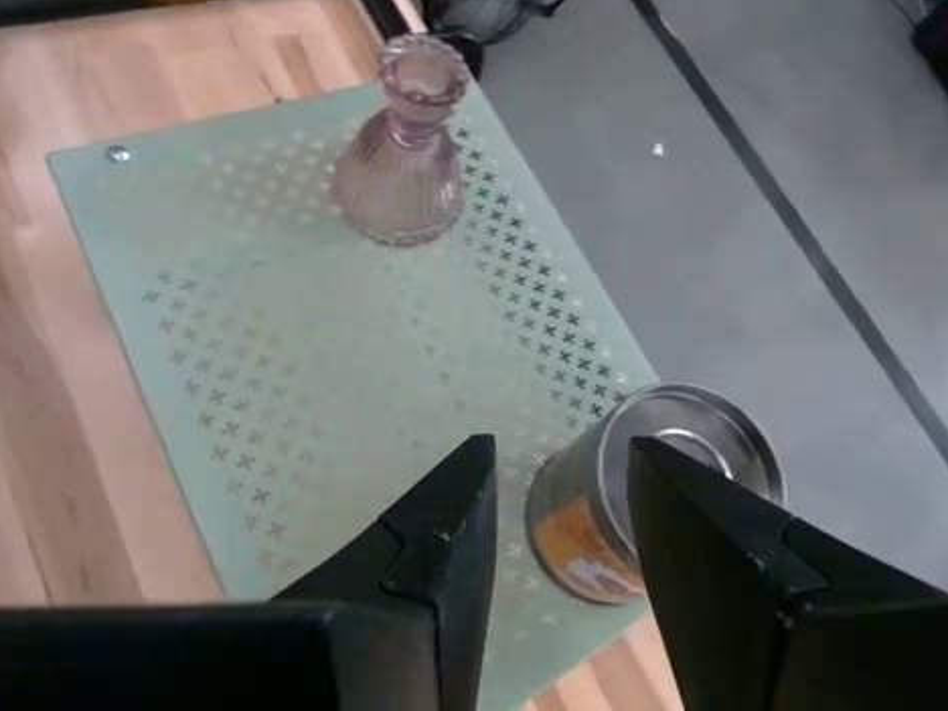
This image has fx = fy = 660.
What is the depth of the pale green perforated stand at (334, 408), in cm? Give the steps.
Actual span ≈ 22.4 cm
Opposite edges: (177, 473), (607, 297)
Span in pixels = √((607 - 177)² + (473 - 297)²) = 465 px
Depth = focal length × actual span / span in pixels = 660 × 22.4 / 465 = 31.8 cm
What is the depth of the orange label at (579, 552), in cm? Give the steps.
Actual span ≈ 4.5 cm
Opposite edges: (553, 513), (613, 602)
Span in pixels = √((613 - 553)² + (602 - 513)²) = 107 px
Depth = focal length × actual span / span in pixels = 660 × 4.5 / 107 = 27.8 cm
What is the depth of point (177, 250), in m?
0.307
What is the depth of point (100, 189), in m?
0.307
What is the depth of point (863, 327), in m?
1.784
